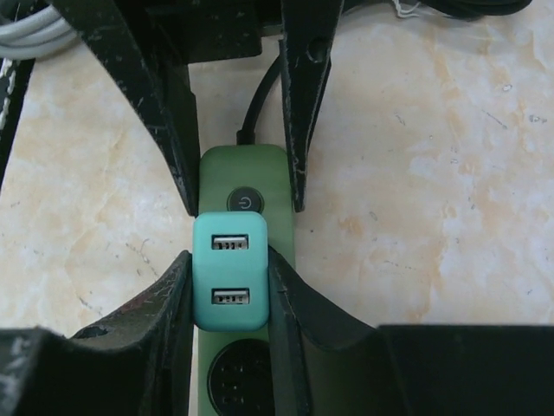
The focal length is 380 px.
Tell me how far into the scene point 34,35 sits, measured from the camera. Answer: 20.3 cm.
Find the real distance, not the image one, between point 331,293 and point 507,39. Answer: That's roughly 19.2 cm.
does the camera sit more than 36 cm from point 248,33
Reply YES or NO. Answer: NO.
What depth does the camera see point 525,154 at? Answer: Looks like 23.2 cm.
